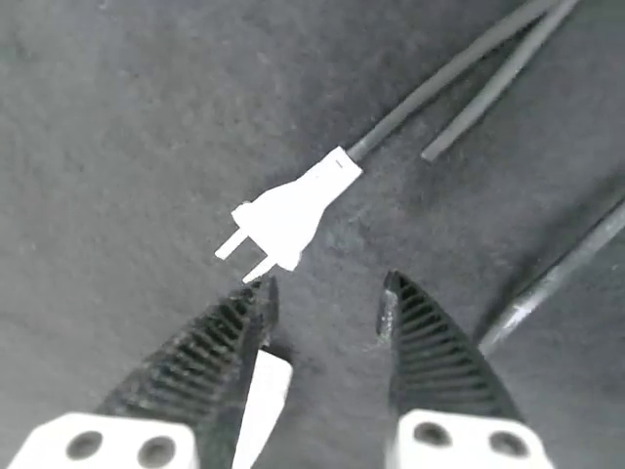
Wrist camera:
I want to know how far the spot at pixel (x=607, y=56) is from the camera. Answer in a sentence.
I'd say 11.1 centimeters.
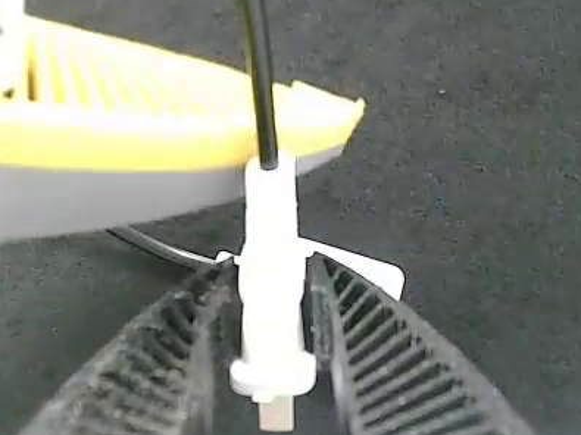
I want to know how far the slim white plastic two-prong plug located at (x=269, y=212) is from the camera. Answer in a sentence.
I'd say 10.7 centimeters.
